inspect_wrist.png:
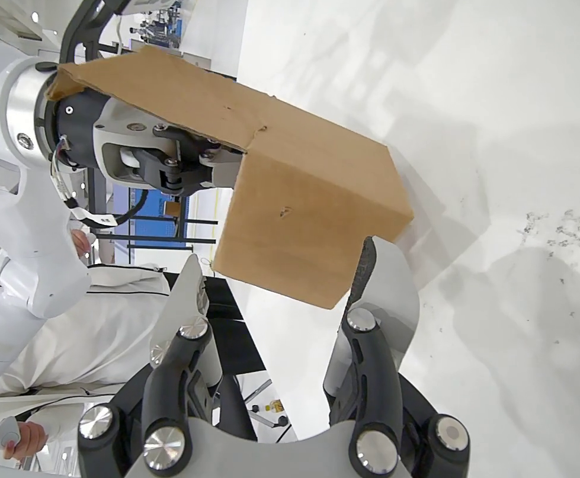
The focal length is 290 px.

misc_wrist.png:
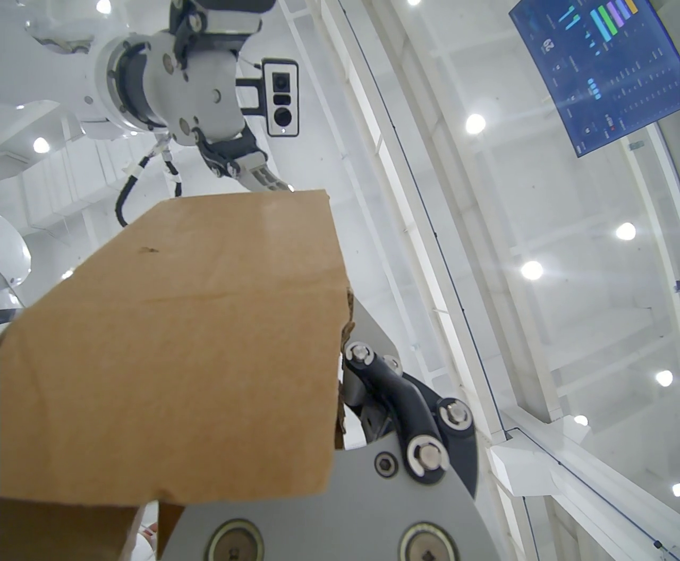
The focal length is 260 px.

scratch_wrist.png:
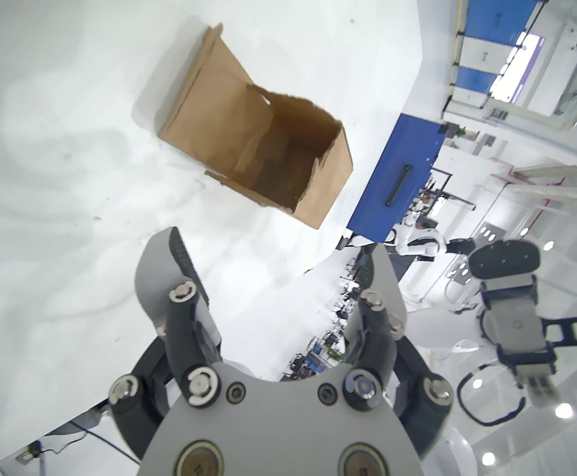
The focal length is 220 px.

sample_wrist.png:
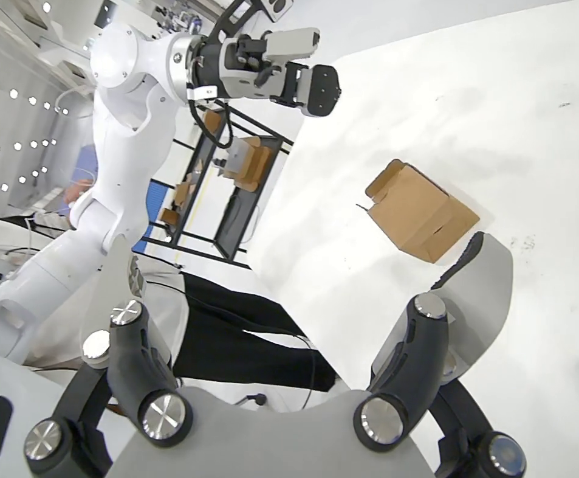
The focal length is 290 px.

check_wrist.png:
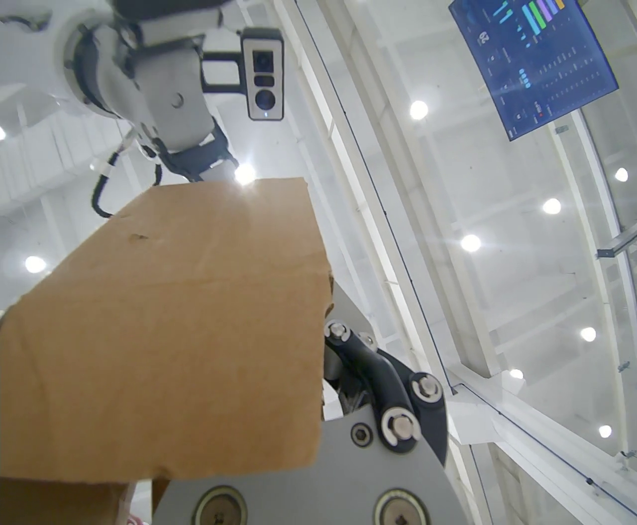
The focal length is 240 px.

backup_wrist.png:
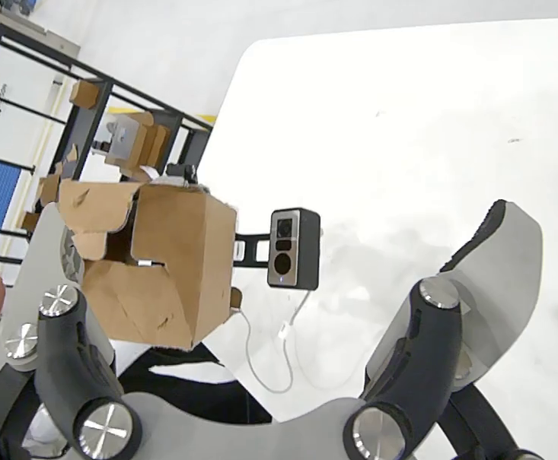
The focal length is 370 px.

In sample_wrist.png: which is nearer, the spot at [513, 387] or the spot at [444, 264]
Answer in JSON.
{"answer": "spot at [513, 387]"}
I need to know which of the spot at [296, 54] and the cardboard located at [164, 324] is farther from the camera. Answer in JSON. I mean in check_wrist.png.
{"answer": "spot at [296, 54]"}
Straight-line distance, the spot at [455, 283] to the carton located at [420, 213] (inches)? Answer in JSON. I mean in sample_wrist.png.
{"answer_in": 11}
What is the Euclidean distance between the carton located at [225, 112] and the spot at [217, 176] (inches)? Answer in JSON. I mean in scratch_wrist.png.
{"answer_in": 2}
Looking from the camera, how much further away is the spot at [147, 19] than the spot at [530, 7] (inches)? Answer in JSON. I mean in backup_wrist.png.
{"answer_in": 79}
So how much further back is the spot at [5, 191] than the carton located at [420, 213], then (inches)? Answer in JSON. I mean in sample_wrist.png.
{"answer_in": 165}
